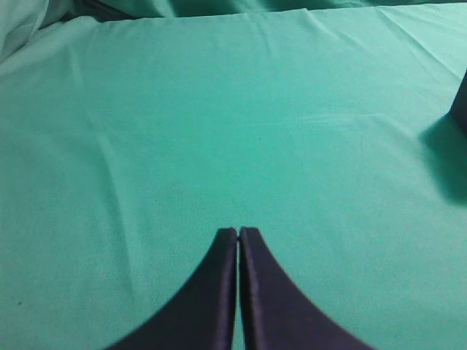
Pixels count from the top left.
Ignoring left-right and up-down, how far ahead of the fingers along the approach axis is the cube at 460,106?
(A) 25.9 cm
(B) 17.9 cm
A
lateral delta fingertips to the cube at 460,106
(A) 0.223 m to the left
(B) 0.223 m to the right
B
